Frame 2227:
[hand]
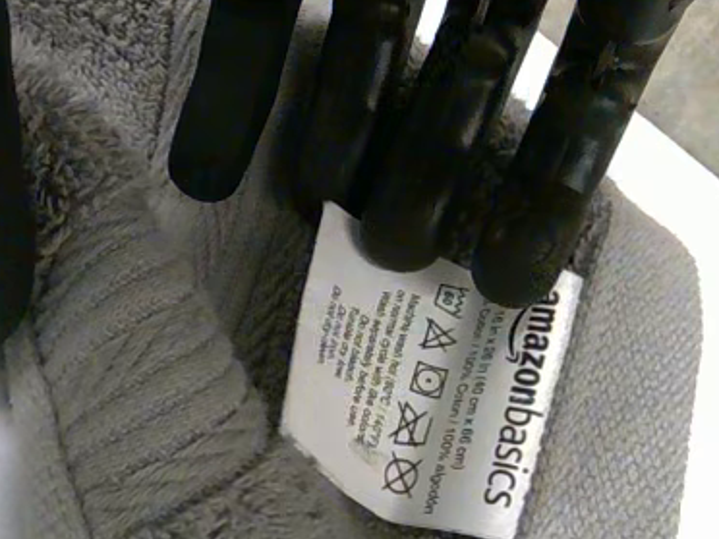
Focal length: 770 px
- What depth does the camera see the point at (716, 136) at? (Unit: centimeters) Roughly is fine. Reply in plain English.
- Maybe 57 cm.
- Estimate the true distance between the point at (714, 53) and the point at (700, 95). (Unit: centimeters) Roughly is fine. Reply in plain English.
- Around 3 cm, point to point.
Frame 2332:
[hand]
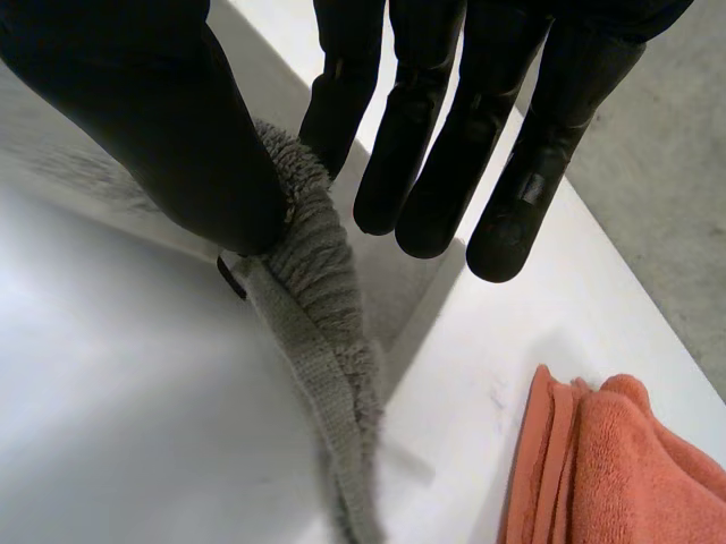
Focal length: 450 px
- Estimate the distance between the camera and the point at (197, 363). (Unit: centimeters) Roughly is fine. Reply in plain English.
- Close to 24 cm.
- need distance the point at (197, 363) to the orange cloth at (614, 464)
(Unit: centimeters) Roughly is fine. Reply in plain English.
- Approximately 28 cm.
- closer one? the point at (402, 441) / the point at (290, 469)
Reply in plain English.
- the point at (290, 469)
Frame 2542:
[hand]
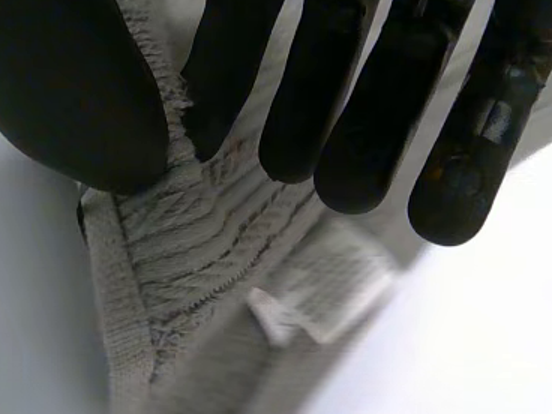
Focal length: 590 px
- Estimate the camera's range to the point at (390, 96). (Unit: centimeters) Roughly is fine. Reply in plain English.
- Estimated at 12 cm.
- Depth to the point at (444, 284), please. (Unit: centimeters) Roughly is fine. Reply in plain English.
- About 23 cm.
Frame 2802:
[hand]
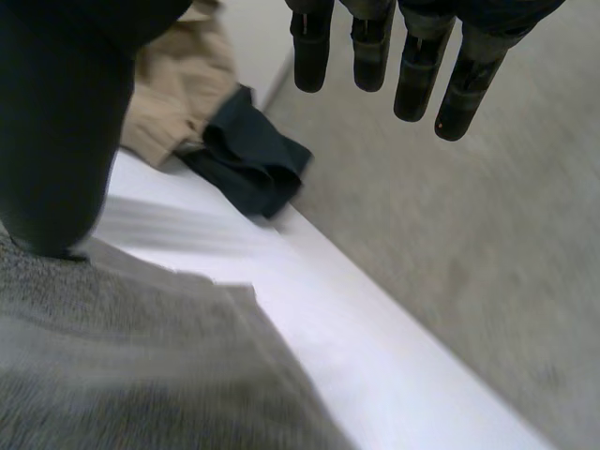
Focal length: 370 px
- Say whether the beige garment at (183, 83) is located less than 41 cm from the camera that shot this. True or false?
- false
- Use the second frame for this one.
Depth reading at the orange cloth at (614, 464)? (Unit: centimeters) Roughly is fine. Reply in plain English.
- Maybe 30 cm.
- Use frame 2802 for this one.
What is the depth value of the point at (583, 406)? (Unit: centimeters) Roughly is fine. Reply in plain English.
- Around 48 cm.
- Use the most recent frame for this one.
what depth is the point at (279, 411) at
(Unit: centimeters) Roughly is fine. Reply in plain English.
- Close to 21 cm.
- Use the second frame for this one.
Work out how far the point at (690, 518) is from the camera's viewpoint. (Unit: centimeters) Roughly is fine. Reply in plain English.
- Its depth is about 33 cm.
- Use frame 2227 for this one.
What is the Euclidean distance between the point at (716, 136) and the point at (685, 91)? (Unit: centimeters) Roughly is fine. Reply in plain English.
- Approximately 4 cm.
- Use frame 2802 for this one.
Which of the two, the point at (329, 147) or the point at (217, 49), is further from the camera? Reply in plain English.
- The point at (329, 147) is deeper.
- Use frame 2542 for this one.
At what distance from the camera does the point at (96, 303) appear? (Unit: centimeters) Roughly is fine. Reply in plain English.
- It's about 14 cm away.
